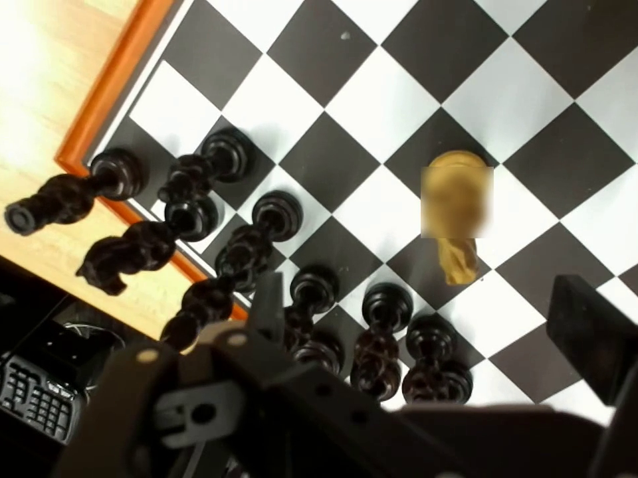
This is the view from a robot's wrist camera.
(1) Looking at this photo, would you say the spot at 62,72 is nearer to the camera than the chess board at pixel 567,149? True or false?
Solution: false
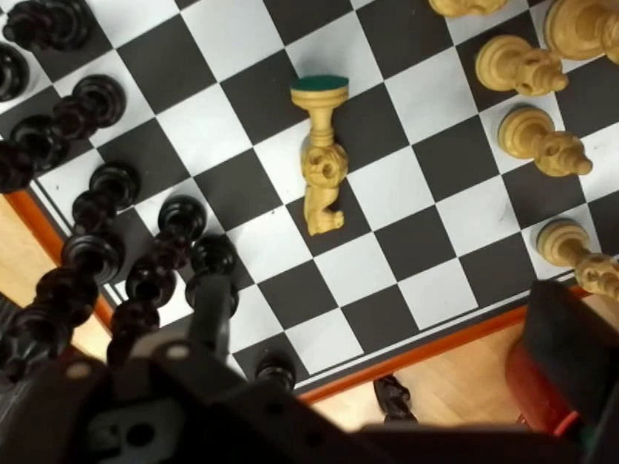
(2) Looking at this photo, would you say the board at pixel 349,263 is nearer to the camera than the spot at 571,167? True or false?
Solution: false
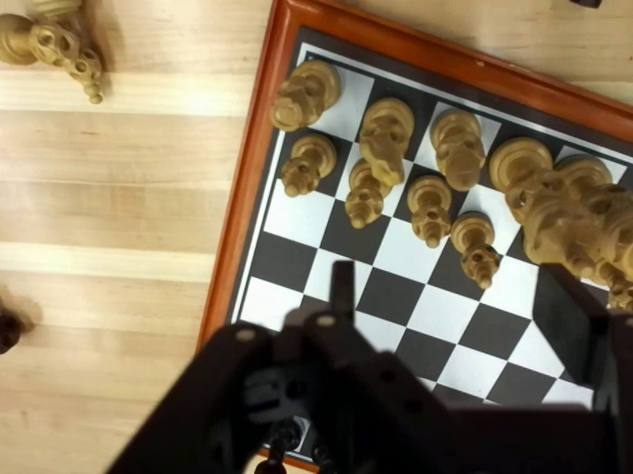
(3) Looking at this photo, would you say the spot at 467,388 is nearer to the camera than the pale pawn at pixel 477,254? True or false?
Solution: false
